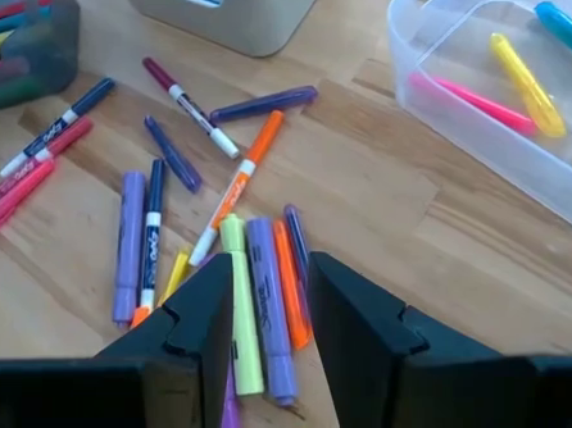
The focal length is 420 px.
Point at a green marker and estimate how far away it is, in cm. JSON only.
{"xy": [245, 336], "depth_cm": 27.0}
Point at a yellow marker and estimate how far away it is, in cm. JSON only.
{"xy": [544, 114], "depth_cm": 27.2}
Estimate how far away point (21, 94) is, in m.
0.405
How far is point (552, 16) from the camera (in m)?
0.290
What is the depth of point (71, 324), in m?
0.322
